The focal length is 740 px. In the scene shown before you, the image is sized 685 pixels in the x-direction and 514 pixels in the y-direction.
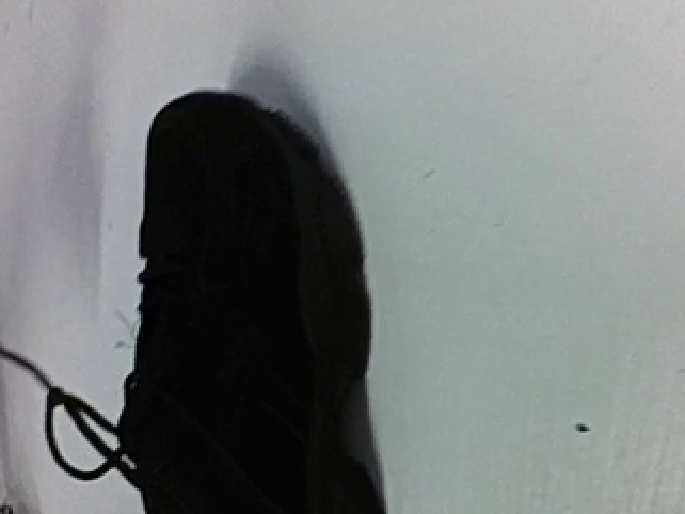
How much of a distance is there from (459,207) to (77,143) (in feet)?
1.164

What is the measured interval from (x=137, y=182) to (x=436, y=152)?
244 mm

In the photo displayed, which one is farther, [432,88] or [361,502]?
[361,502]

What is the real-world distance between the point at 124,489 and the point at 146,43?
1.043 feet

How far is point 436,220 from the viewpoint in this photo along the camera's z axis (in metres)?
0.310

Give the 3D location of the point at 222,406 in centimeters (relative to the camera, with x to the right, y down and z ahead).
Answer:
(-5.1, 6.2, 30.5)

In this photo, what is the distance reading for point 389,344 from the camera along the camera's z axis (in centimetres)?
33.1

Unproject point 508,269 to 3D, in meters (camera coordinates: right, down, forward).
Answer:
(0.066, 0.005, 0.286)

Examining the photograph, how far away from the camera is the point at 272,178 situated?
12.81 inches

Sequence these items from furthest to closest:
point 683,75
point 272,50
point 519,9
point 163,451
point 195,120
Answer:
point 272,50, point 195,120, point 163,451, point 519,9, point 683,75

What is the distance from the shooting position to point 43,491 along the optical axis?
25.16 inches

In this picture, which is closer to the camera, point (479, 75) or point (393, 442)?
point (479, 75)

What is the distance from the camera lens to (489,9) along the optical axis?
0.940ft

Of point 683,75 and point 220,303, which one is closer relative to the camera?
point 683,75

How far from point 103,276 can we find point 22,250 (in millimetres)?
165

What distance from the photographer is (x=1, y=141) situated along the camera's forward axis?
66.5cm

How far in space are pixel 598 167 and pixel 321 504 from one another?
0.185 meters

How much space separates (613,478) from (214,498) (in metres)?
0.165

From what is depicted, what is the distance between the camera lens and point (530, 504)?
0.282 m

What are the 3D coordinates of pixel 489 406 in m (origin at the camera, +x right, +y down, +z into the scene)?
(0.060, 0.062, 0.295)

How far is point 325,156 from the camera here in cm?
35.4

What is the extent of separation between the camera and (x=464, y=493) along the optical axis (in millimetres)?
305

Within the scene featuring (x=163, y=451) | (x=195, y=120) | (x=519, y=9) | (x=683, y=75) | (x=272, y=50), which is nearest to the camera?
(x=683, y=75)
